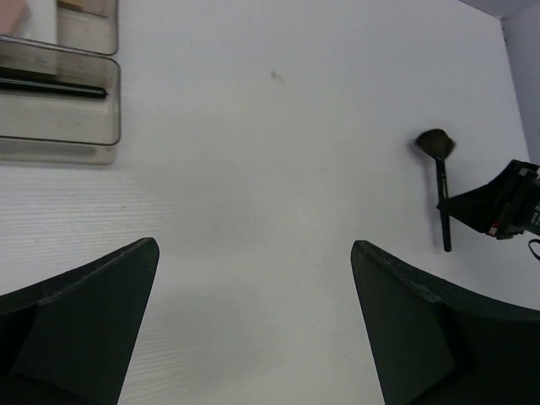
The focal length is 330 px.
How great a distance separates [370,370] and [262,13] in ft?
1.57

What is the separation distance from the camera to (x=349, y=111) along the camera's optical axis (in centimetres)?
47.0

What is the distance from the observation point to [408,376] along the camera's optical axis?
92mm

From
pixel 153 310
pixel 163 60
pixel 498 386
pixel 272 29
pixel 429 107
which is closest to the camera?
pixel 498 386

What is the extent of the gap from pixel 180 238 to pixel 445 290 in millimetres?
280

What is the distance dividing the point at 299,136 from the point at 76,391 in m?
0.37

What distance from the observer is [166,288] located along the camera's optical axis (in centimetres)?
31.8

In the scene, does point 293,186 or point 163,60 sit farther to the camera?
point 293,186

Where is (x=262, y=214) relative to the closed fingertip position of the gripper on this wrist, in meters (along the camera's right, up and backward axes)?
(0.001, 0.009, -0.230)

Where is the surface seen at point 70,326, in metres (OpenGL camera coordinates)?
(-0.051, -0.031, -0.084)

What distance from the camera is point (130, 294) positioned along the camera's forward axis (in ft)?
0.40

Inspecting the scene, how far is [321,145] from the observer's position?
435 mm

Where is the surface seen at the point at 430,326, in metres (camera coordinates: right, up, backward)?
(0.040, -0.029, -0.079)

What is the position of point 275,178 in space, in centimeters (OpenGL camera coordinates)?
(1.1, 3.5, -39.4)

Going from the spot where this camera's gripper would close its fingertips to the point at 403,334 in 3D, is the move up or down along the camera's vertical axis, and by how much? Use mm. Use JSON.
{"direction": "down", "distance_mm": 20}

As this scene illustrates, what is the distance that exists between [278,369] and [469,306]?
1.062 feet

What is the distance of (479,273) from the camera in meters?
0.55

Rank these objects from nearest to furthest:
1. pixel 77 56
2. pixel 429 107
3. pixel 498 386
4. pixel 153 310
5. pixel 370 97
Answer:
pixel 498 386 < pixel 77 56 < pixel 153 310 < pixel 370 97 < pixel 429 107

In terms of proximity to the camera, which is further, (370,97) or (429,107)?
(429,107)

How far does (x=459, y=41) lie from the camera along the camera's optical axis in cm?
63.8

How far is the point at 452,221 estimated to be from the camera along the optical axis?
1.757 ft

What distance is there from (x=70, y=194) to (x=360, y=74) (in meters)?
0.42

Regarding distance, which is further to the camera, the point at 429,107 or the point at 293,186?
the point at 429,107

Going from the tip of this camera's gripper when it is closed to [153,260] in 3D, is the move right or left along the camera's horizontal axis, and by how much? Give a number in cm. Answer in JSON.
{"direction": "left", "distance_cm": 4.5}

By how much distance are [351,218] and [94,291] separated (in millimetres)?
379

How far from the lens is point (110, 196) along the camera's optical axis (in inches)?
12.15

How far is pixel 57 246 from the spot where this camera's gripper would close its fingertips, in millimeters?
221
